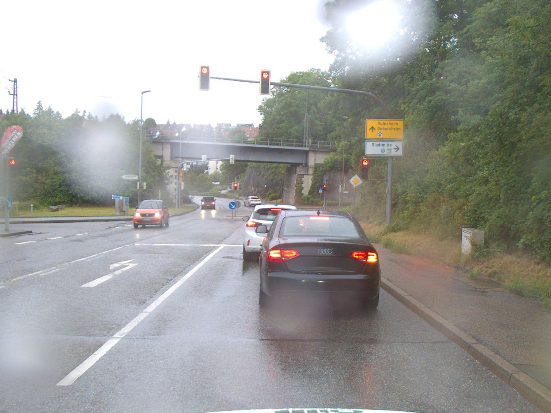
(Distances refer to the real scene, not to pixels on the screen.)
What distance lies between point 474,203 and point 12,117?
2665 inches

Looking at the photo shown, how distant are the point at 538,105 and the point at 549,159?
1.83 metres

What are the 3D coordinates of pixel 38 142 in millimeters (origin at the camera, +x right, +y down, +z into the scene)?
(-26335, -6826, 62527)

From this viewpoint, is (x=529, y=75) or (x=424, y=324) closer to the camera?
(x=424, y=324)

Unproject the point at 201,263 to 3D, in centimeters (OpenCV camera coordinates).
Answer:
(-180, 133, 1366)

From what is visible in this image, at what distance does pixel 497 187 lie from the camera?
13.4 meters

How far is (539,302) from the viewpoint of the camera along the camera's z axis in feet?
28.4

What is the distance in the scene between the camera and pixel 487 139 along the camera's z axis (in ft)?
46.8

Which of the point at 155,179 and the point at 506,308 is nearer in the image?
the point at 506,308

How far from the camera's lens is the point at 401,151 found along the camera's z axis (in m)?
23.0

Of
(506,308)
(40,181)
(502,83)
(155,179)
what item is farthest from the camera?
(155,179)

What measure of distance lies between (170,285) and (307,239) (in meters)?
3.64

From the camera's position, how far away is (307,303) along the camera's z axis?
7.44 m

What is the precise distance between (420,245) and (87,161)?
2085 inches

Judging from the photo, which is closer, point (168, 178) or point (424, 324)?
point (424, 324)

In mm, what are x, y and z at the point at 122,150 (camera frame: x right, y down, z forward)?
(-18188, -6299, 66399)

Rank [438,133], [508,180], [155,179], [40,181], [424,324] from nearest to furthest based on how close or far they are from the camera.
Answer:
1. [424,324]
2. [508,180]
3. [438,133]
4. [40,181]
5. [155,179]

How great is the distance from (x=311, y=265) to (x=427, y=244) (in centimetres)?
1067

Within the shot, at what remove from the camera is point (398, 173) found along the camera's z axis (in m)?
25.7

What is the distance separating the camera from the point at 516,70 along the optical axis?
12671 mm

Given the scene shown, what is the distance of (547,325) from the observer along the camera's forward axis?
6.94 metres

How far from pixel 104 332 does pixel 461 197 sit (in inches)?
510

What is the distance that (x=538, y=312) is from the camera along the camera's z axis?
7.80 metres
